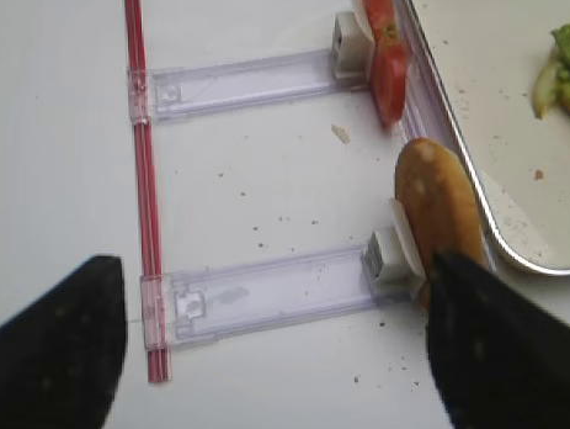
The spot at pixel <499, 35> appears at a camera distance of 15.7 in.
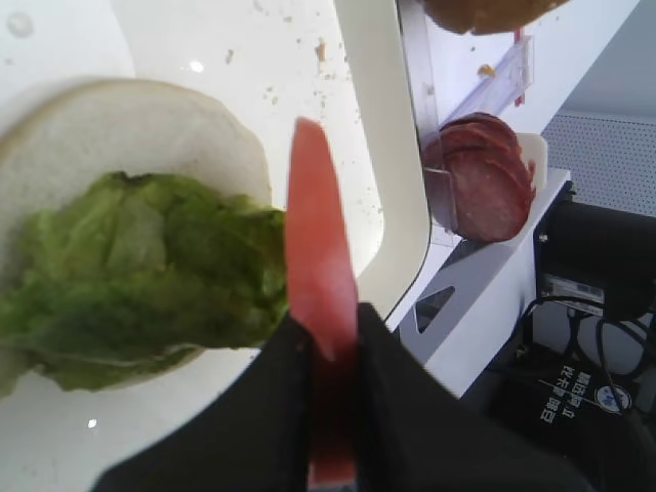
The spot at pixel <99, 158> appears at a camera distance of 5.2 in.
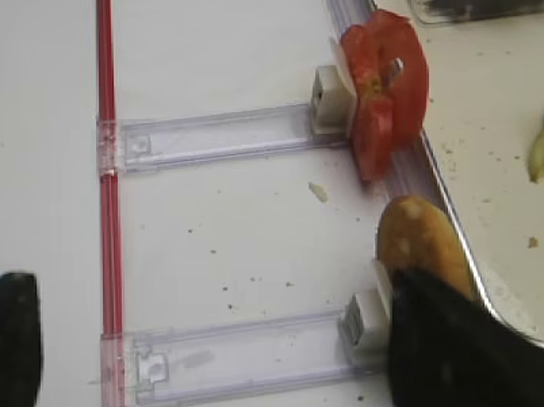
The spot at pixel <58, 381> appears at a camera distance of 12.9 in.
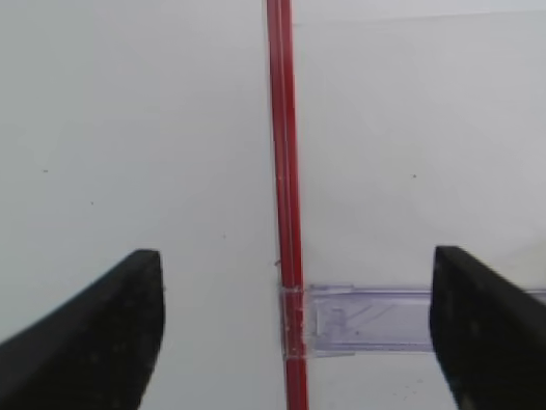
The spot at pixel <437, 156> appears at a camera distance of 8.9 in.
